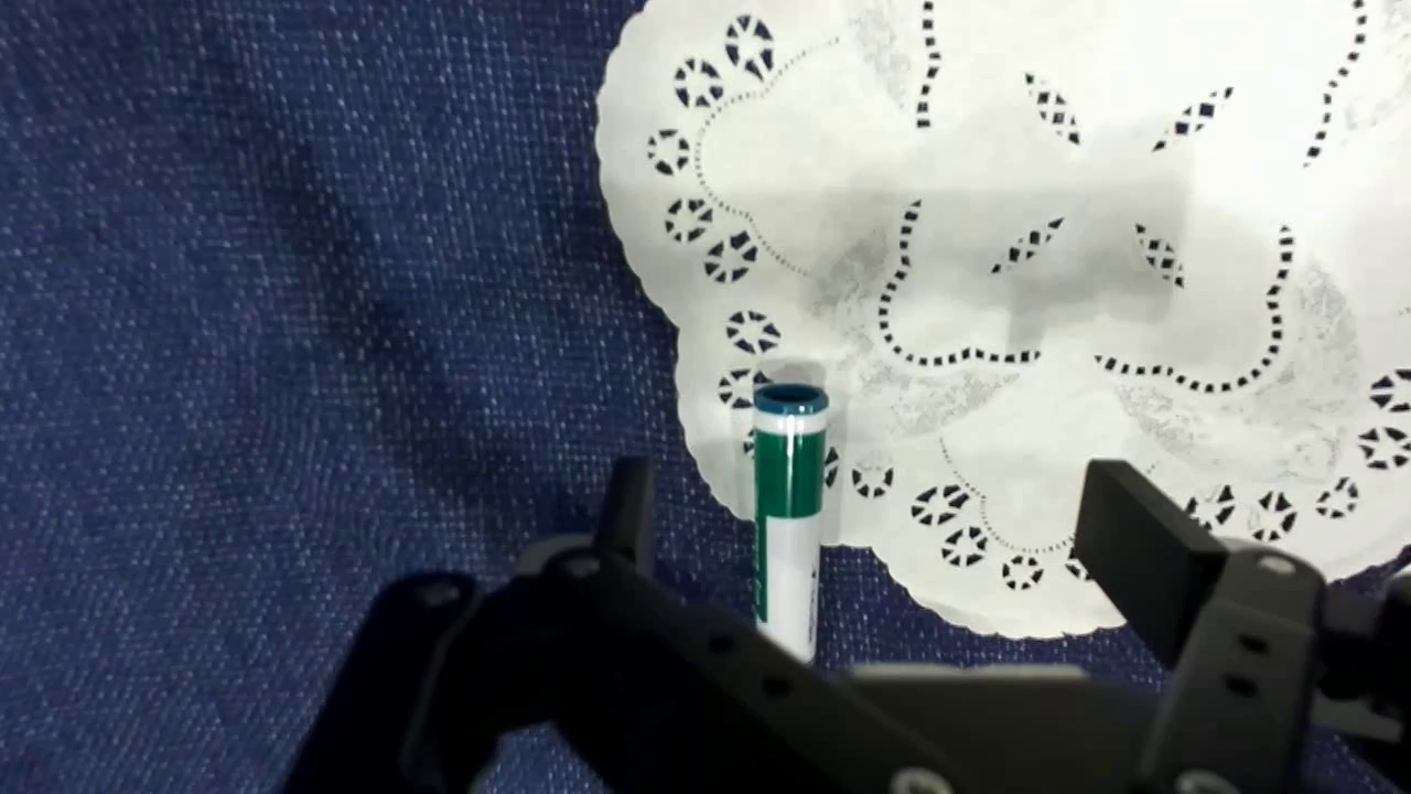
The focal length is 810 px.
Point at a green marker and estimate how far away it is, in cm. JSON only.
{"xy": [789, 511], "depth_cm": 21.3}
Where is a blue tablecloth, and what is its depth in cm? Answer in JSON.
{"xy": [222, 222], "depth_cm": 21.5}
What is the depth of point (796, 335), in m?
0.215
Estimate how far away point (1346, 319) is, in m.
0.203
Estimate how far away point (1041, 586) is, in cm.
23.2
